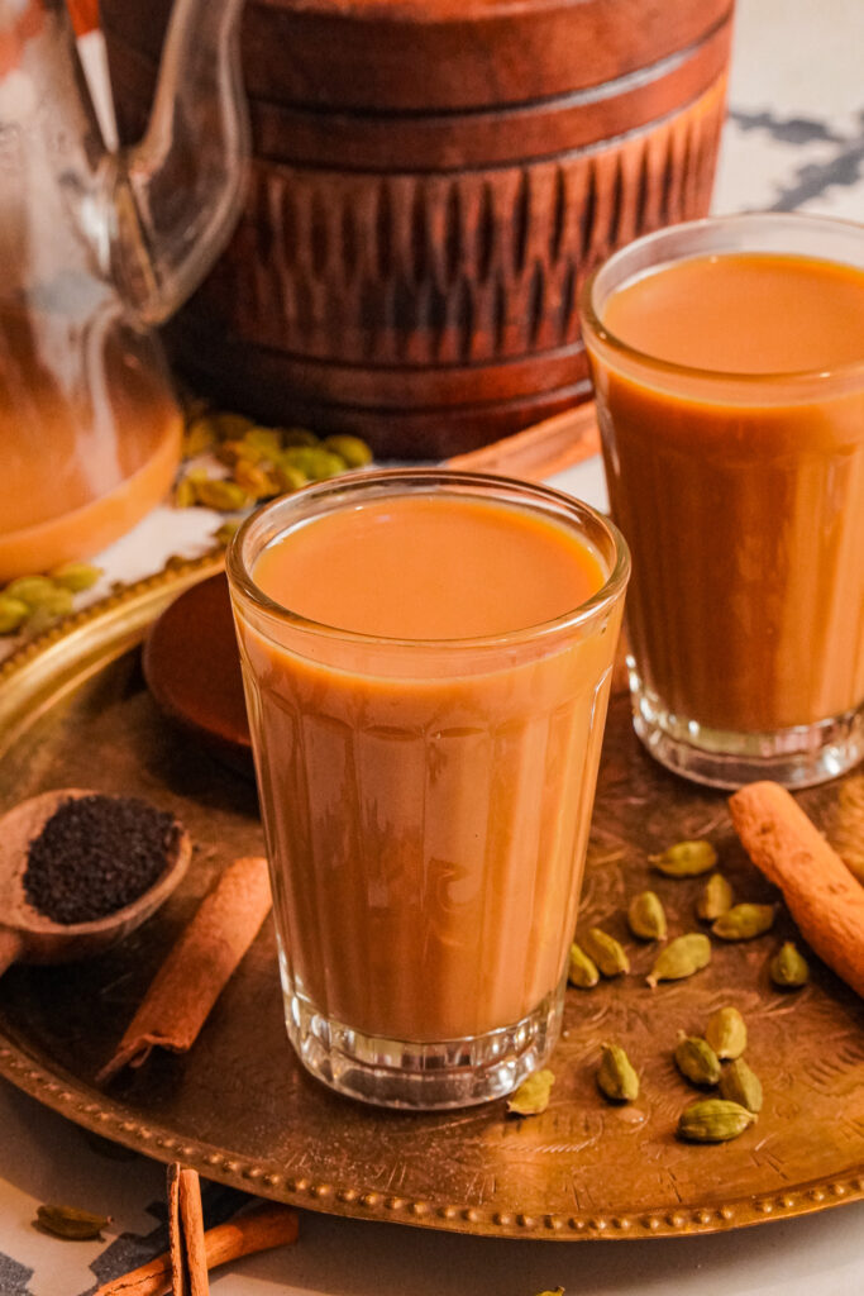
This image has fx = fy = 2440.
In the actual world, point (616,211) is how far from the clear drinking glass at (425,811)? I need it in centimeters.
I'd say 28.6 cm.

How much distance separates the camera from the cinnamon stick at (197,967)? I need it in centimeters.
I'd estimate 45.9 cm.

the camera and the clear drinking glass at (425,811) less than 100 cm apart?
Yes

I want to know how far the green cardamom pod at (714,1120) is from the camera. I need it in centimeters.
Roughly 42.9 cm from the viewpoint.

